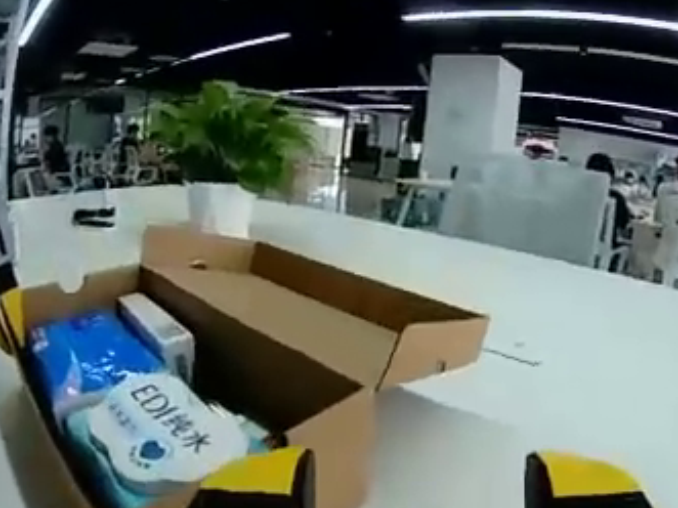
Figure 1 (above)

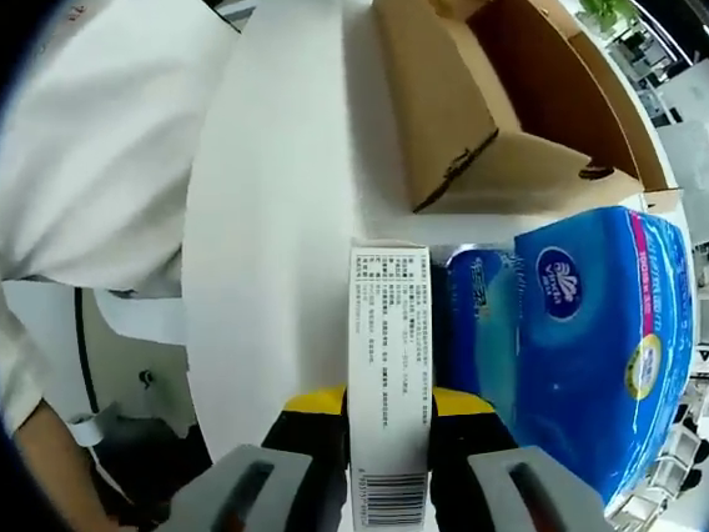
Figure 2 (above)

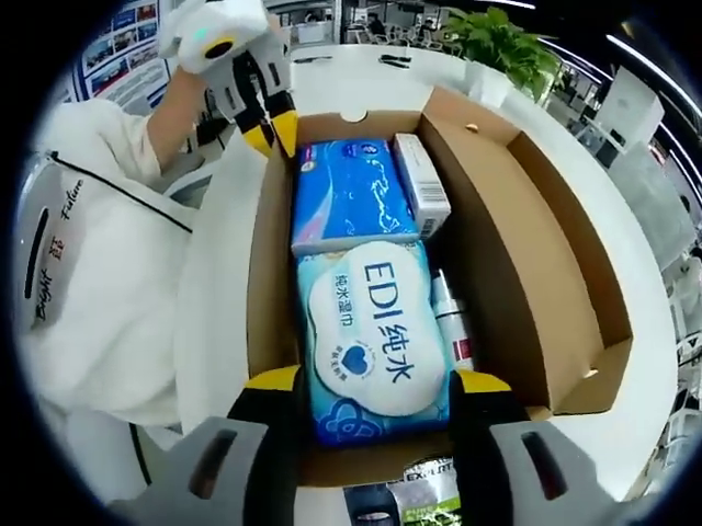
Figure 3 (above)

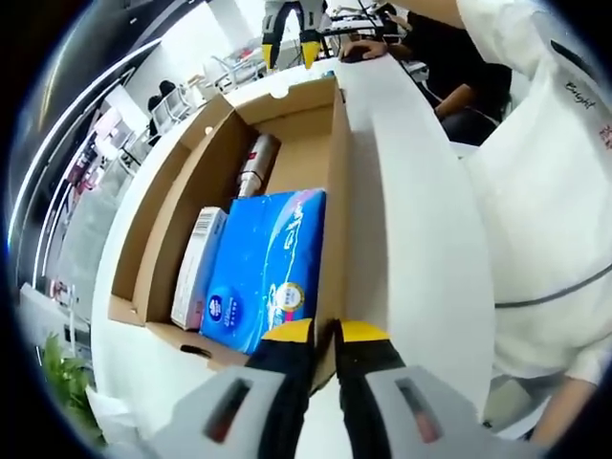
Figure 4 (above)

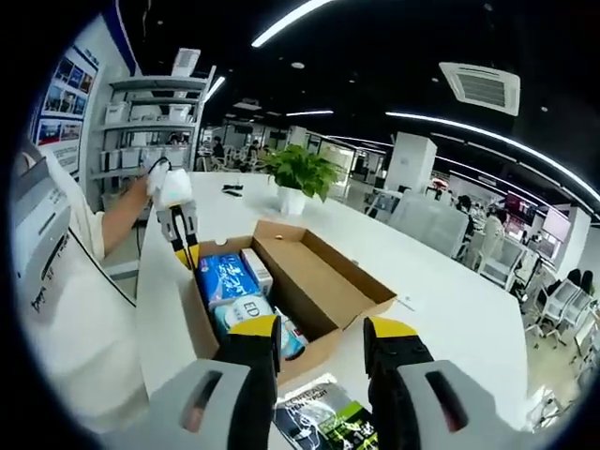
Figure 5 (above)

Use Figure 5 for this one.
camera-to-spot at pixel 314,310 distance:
27.9 cm
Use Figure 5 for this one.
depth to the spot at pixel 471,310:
45.0 cm
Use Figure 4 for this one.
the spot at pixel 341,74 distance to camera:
39.8 cm
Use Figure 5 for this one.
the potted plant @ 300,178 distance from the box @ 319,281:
57.3 cm
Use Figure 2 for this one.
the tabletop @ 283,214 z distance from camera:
15.4 cm
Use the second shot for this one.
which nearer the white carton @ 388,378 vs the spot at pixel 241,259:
the white carton @ 388,378
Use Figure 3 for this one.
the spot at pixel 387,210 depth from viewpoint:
17.8 cm
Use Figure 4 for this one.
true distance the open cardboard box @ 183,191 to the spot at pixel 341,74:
47.3 cm
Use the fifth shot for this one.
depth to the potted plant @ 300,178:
83.4 cm
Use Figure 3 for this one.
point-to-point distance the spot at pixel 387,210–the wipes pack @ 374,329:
9.4 cm
